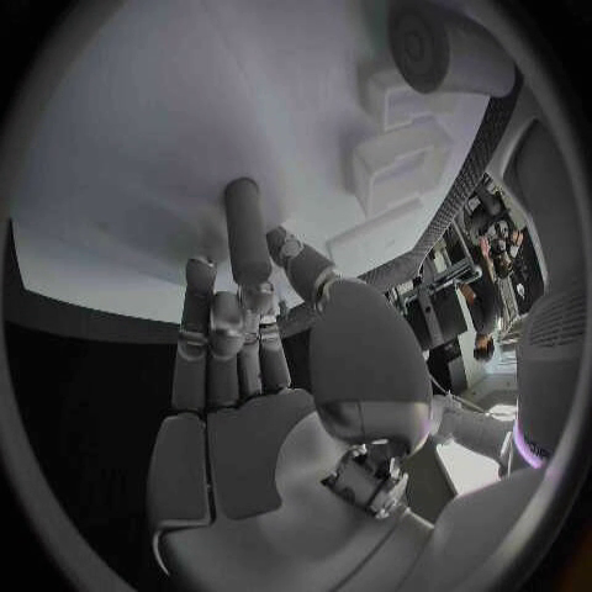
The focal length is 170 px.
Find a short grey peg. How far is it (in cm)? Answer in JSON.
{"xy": [247, 227], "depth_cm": 5.8}
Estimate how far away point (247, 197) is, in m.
0.062
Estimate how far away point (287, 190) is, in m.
0.087
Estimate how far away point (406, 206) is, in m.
0.131
